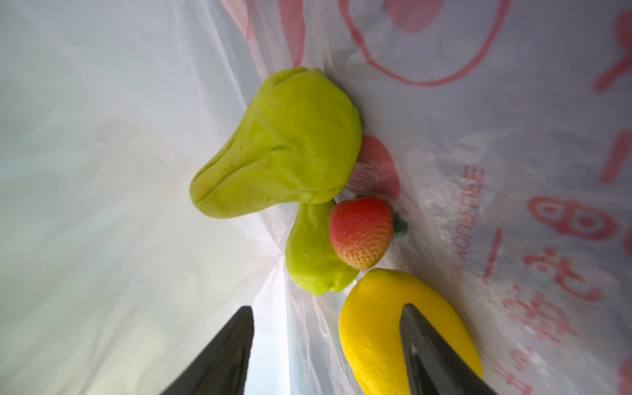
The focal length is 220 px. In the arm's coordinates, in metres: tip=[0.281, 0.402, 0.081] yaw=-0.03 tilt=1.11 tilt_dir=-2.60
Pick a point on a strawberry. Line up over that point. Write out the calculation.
Strawberry: pixel (360, 232)
Going straight down, the gripper lands at: (425, 242)
Error right in the picture ≈ -0.022 m
Error up in the picture ≈ -0.004 m
Picture right, in the arm's axes = (cos(yaw), sin(yaw)) = (cos(-0.03), sin(-0.03)) = (1.000, -0.030)
Picture up, in the arm's axes = (-sin(yaw), cos(yaw)) = (0.030, 1.000)
Move = error right × picture right + error up × picture up = -0.022 × (1.000, -0.030) + (-0.004) × (0.030, 1.000) = (-0.022, -0.003) m
Goal = tip + move = (0.281, 0.402) + (-0.022, -0.003) = (0.259, 0.399) m
Length of the move = √((-0.022)² + (-0.003)²) = 0.022 m
Lined up already (within 0.02 m)? 0.022 ≥ 0.02, so no
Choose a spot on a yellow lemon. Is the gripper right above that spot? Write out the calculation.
Yellow lemon: pixel (373, 335)
Going straight down, the gripper lands at: (425, 242)
Error right in the picture ≈ 0.017 m, after correcting for the viewing angle (in raw pixels, the point is left of the landing spot)
Error up in the picture ≈ -0.015 m
Picture right, in the arm's axes = (cos(yaw), sin(yaw)) = (cos(-0.03), sin(-0.03)) = (1.000, -0.030)
Picture up, in the arm's axes = (-sin(yaw), cos(yaw)) = (0.030, 1.000)
Move = error right × picture right + error up × picture up = 0.017 × (1.000, -0.030) + (-0.015) × (0.030, 1.000) = (0.017, -0.016) m
Goal = tip + move = (0.281, 0.402) + (0.017, -0.016) = (0.298, 0.386) m
Length of the move = √(0.017² + (-0.016)²) = 0.023 m
Lined up (within 0.02 m)? 0.023 ≥ 0.02, so no
